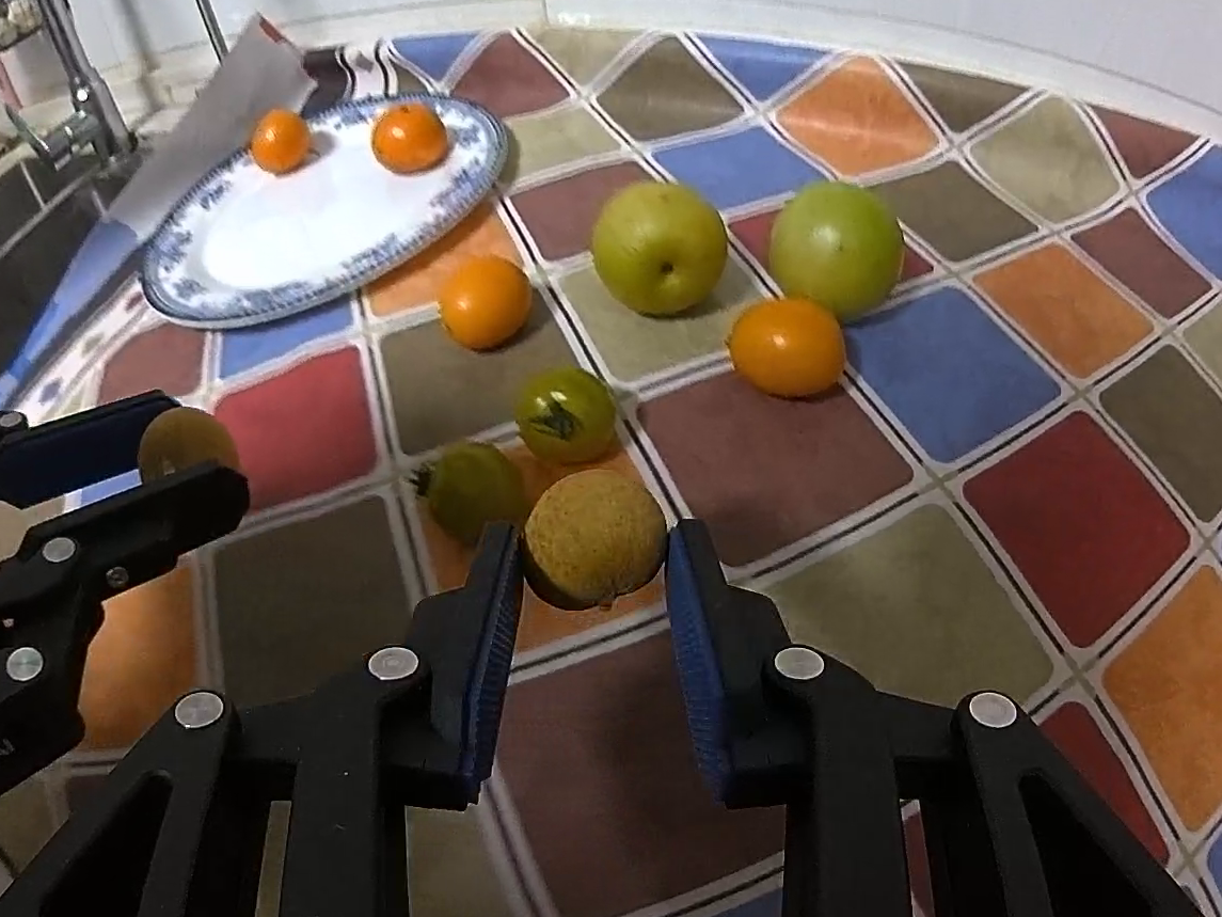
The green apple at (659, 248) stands 4.4 cm high.
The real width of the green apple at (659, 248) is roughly 4.8 cm.
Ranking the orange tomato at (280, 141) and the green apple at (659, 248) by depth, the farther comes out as the orange tomato.
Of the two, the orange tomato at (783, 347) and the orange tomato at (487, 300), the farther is the orange tomato at (487, 300).
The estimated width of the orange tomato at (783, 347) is 3.7 cm.
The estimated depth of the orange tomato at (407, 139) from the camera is 32.6 cm.
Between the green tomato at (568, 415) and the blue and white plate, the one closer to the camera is the green tomato.
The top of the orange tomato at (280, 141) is 3.6 cm above the counter.
